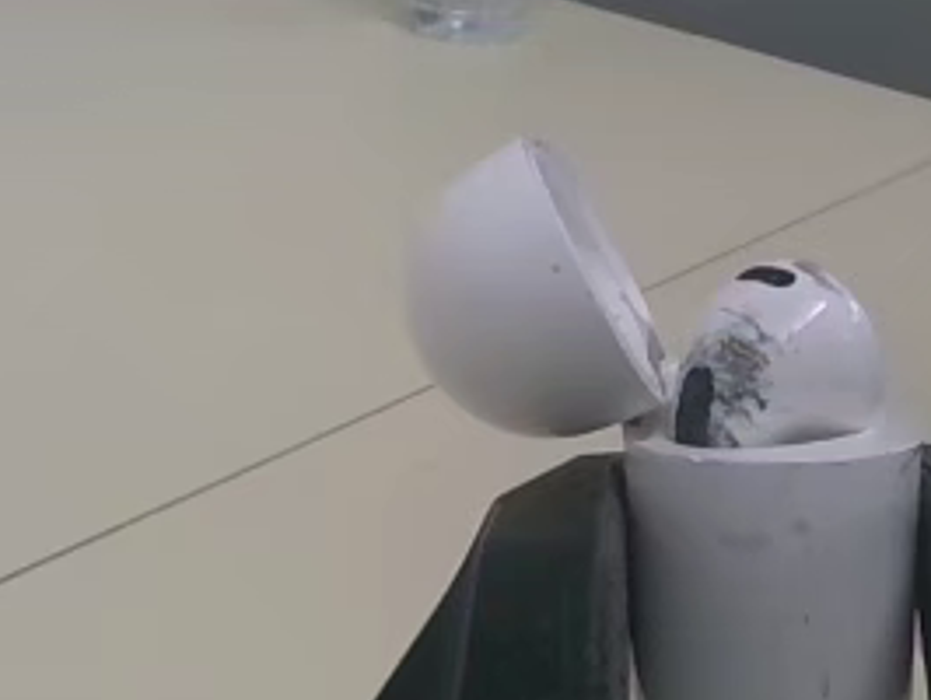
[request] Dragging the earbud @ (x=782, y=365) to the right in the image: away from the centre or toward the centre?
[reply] Away from the centre
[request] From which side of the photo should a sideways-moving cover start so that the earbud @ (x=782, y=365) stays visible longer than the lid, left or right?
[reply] Left
